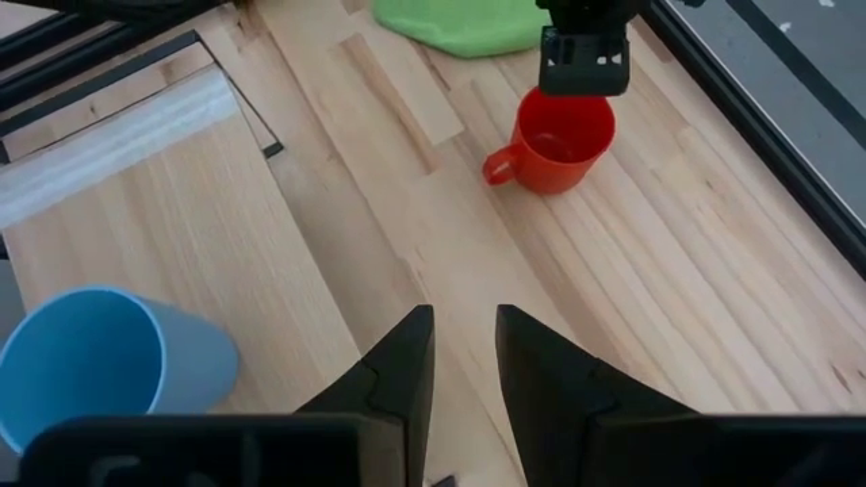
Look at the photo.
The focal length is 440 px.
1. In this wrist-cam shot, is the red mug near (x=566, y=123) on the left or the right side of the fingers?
right
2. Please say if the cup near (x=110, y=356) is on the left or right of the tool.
left
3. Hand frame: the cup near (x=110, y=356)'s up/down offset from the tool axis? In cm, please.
9.4 centimeters down
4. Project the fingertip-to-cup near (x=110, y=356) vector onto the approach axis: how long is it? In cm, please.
11.8 centimeters
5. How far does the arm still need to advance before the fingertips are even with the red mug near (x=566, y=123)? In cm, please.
38.2 centimeters
